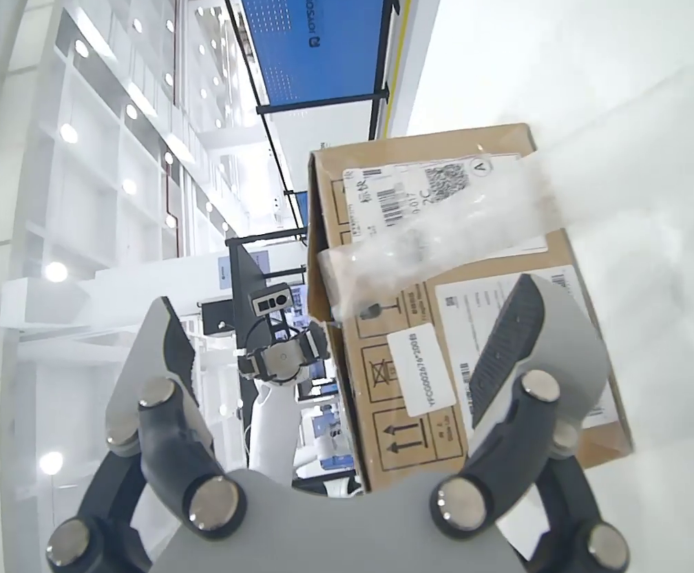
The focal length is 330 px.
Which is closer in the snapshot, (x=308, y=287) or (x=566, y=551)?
(x=566, y=551)

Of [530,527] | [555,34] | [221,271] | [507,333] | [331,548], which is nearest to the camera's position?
[331,548]

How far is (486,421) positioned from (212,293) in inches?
169.05

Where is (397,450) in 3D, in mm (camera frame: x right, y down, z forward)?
(28, 94, 192)

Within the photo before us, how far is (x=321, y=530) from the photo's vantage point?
0.058 meters

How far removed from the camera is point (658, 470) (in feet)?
0.591

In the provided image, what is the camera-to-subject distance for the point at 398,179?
0.723ft

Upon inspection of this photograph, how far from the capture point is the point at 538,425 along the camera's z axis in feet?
0.224

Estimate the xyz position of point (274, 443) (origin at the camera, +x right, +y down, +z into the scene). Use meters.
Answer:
(-0.125, 0.272, 0.585)

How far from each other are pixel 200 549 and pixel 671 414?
225mm

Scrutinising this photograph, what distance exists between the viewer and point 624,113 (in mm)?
152

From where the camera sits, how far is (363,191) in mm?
219

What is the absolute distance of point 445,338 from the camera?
201 mm

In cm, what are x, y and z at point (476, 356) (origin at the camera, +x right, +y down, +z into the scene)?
(7.7, 4.4, 19.9)

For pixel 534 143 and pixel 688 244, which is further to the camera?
pixel 534 143

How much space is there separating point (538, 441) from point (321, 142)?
10.044 ft

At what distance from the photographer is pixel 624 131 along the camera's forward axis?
15.5 centimetres

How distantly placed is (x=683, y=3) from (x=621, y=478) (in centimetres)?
26.8

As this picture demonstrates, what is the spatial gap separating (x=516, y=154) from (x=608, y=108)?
0.065 m

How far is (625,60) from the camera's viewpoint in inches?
5.64

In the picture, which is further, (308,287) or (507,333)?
(308,287)

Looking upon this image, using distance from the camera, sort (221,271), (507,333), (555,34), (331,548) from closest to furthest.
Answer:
(331,548), (507,333), (555,34), (221,271)

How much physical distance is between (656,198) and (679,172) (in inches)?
0.65
